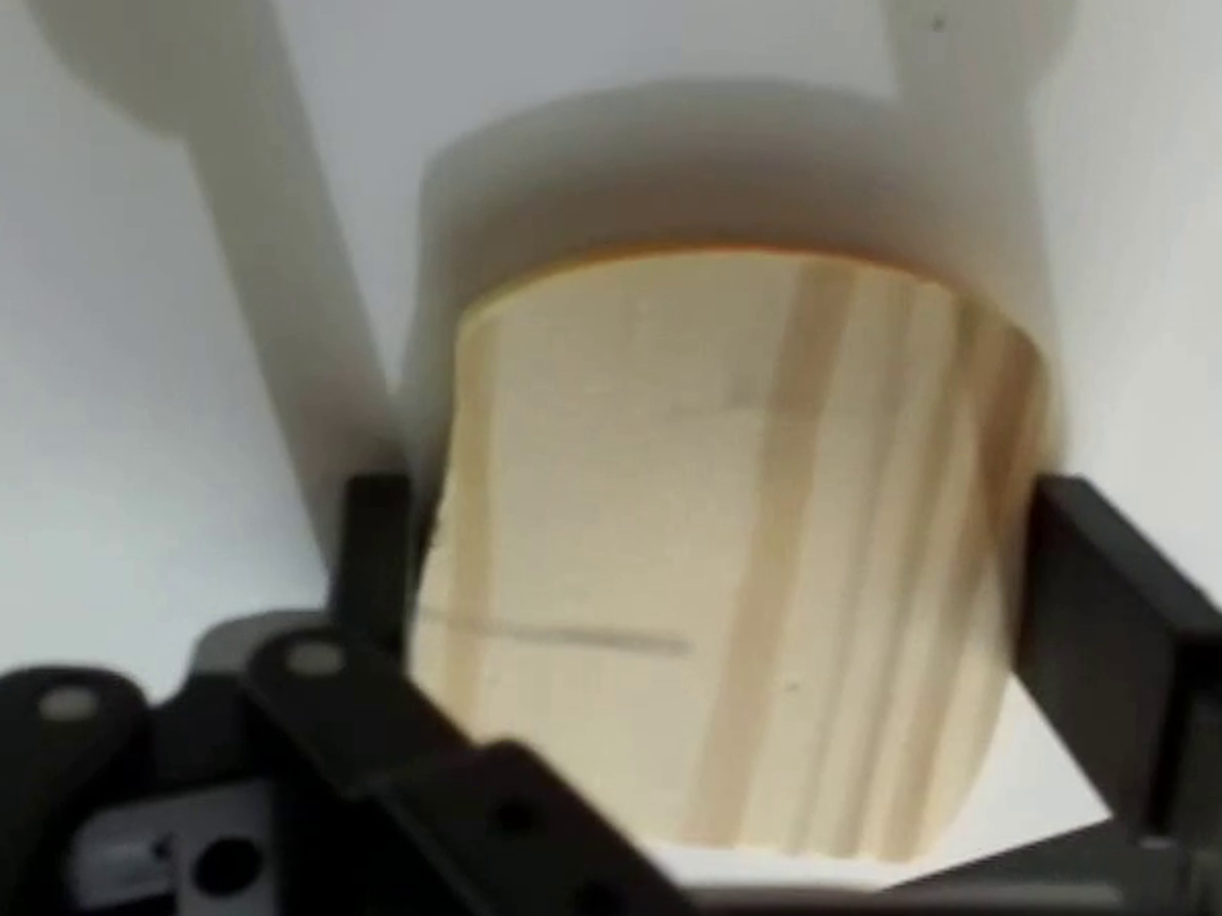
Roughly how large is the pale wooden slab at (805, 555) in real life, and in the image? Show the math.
Physical size: about 6.2 cm
Endpoints: (442, 503), (1013, 586)
Apparent size = sqrt((1013 - 442)^2 + (586 - 503)^2) = 577 px
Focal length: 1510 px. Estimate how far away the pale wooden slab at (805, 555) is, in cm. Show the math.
Distance = focal length * physical size / apparent size = 1510 * 6.2 / 577 = 16.2 cm
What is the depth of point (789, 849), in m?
0.17
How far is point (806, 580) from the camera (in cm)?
15.9
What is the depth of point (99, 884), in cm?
11.2
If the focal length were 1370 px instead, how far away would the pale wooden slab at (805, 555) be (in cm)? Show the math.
Distance = focal length * physical size / apparent size = 1370 * 6.2 / 577 = 14.7 cm
